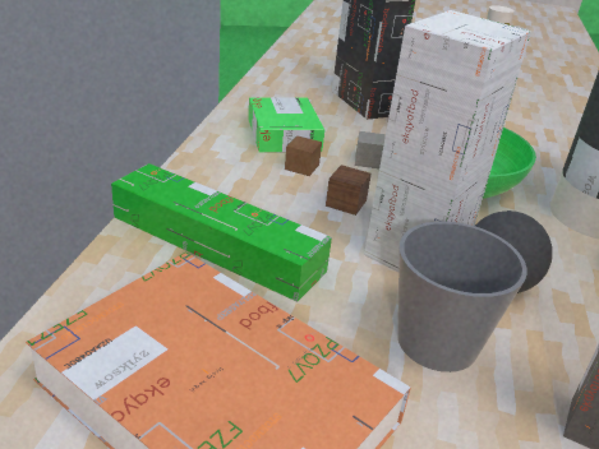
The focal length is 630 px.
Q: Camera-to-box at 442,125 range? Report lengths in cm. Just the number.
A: 44.8
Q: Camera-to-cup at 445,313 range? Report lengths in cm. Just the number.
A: 39.8
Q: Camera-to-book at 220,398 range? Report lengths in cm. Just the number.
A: 35.7
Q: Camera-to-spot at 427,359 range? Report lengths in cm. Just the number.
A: 43.3
